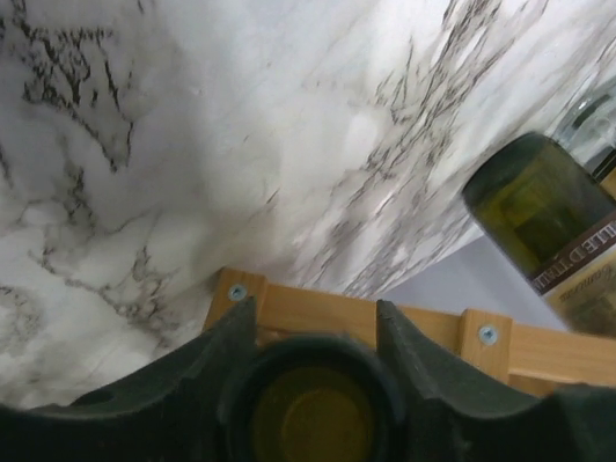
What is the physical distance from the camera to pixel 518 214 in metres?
0.28

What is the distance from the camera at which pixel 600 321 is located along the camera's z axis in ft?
0.81

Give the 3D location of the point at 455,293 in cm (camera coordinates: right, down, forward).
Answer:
(17.2, 7.3, 51.6)

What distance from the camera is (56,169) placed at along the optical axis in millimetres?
108

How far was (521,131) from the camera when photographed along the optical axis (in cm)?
27.9

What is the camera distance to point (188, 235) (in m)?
0.16

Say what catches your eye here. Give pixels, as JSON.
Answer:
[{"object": "rack bar", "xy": [424, 321]}]

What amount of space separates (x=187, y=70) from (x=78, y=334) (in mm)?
118

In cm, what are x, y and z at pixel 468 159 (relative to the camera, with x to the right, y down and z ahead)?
(9.5, -4.2, 26.5)

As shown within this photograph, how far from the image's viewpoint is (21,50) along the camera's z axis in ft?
0.27

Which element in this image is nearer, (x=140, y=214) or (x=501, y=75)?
(x=140, y=214)

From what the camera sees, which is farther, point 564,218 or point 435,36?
point 564,218

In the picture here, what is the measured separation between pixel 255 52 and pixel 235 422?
86 mm

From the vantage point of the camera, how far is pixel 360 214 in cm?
24.0

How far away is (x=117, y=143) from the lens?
11.2 centimetres

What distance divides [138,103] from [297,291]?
116 millimetres

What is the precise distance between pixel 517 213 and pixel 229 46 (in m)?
0.23

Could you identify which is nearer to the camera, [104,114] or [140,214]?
[104,114]
